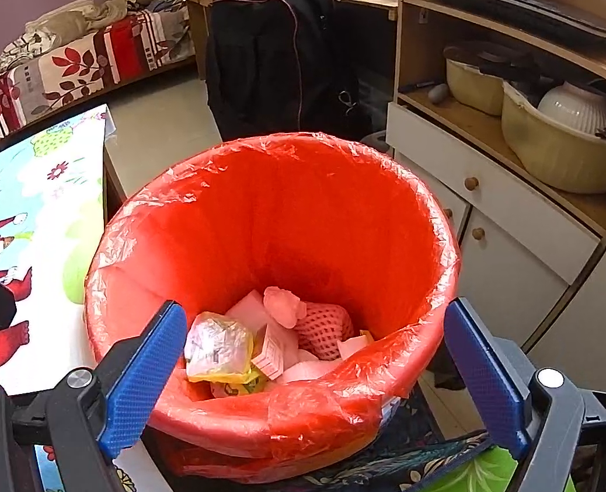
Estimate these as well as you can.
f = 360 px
Who is nearer to the camera, the point at (362, 475) or the point at (325, 272)? the point at (362, 475)
distance camera the point at (126, 260)
No need to be exact. roughly 26 cm
Depth to the point at (371, 234), please. No need to be exact. roughly 33 cm
Can you tell how far the point at (407, 67) is from the camera? No need to be exact. roughly 63 cm
Please tell me the depth of the point at (46, 317) as seen from the camera. No need to be exact. roughly 25 cm
i need the depth for the point at (522, 151)
No need to be exact. roughly 46 cm
Could you tell me how far apart the point at (126, 260) and the point at (362, 475) really are? No need to be exact. roughly 28 cm
Calculate the distance from the point at (522, 151) to the point at (325, 272). No need to be exact. roughly 35 cm
